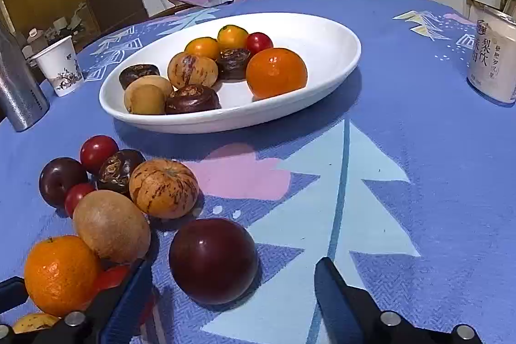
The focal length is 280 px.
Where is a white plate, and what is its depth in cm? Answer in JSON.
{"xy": [324, 35], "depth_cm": 26.2}
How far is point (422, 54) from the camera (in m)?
0.256
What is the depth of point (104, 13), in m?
0.999
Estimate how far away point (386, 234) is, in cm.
13.2
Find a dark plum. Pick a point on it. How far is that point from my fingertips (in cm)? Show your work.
Where the fingertips would meet: at (236, 267), depth ≈ 12.9 cm
Dark plum: at (212, 259), depth ≈ 10.9 cm
Forward = object depth − fingertip depth = 10.9 − 12.9 = -2.0 cm
Right of the fingertips ≈ -1.0 cm
Down from the fingertips ≈ -0.9 cm
Total distance = √(forward² + right² + down²) = √((-2.0)² + (-1.0)² + (-0.9)²) = 2.4 cm
